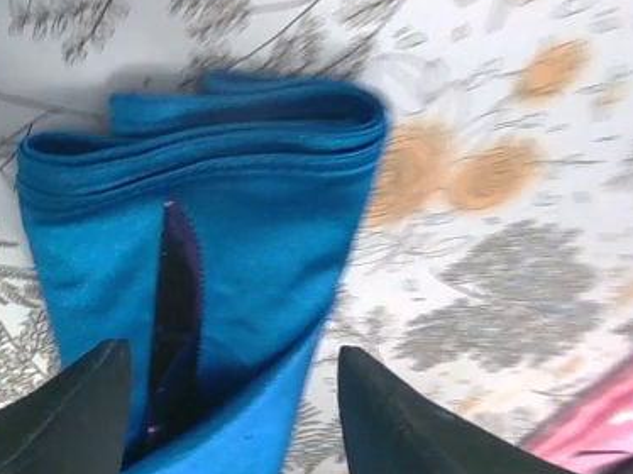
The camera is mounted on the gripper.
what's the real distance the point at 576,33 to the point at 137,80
About 0.124 meters.

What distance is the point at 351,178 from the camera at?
About 0.177 meters.

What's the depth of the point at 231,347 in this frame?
About 0.221 meters.

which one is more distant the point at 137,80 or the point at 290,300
The point at 290,300.

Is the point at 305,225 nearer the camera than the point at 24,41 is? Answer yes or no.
No.

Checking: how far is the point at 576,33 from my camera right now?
About 0.198 meters.

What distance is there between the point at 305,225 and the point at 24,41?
About 0.086 meters.

